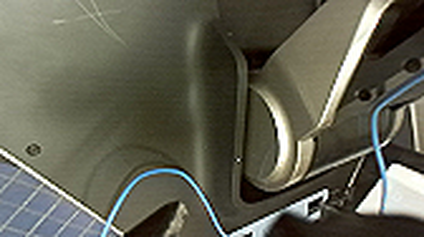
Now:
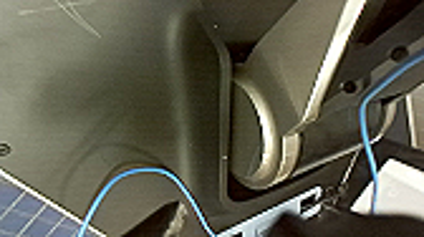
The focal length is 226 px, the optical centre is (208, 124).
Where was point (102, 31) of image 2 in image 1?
[126, 38]
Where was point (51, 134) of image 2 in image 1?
[77, 136]
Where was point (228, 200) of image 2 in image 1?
[240, 201]
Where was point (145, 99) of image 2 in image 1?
[163, 103]
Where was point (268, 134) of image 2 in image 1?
[284, 137]
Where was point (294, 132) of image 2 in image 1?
[309, 137]
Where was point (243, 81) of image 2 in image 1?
[258, 87]
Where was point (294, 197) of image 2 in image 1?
[301, 200]
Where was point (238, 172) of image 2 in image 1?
[251, 175]
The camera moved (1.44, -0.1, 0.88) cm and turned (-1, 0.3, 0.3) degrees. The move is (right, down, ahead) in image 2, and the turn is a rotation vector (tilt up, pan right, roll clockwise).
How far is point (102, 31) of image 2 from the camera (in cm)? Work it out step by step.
Same point in image 1: (126, 38)
Lens distortion: small
With the camera's turn undone = (126, 38) rotated by (1, -0.3, -0.3) degrees = (124, 34)
Parallax in x = 124 - 102 = 22 px
Pixels from centre = 124 - 208 = -84 px
Depth = (focal length * move right - pixels from centre * move ahead) / parallax = (226 * 1.44 - (-84) * 0.88) / 22 = (325.44 - (-73.92)) / 22 = 399.36 / 22 = 18.2 cm
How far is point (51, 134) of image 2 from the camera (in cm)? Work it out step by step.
Same point in image 1: (77, 136)
Lens distortion: small
With the camera's turn undone = (77, 136) rotated by (1, -0.3, -0.3) degrees = (76, 133)
Parallax in x = 76 - 51 = 25 px
Pixels from centre = 76 - 208 = -132 px
Depth = (focal length * move right - pixels from centre * move ahead) / parallax = (226 * 1.44 - (-132) * 0.88) / 25 = (325.44 - (-116.16)) / 25 = 441.6 / 25 = 17.7 cm
